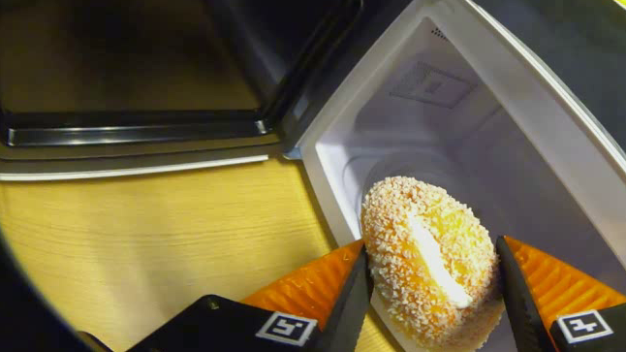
Q: Which is the more distant of point (259, 283) and the crumb-coated oval bun at pixel (432, 264)?
A: point (259, 283)
Q: Which is the more distant of point (379, 23) and point (559, 164)?
A: point (379, 23)
Q: Which is the more distant of point (355, 232) and point (532, 33)?
A: point (532, 33)
Q: What's the as-the-crow-flies distance from the crumb-coated oval bun at pixel (432, 264) to point (264, 300)? [metres]
A: 0.065
Q: the depth at point (448, 296)? [metres]
A: 0.101
Q: Compute the depth of point (264, 300) in camera coordinates. [metres]
A: 0.103
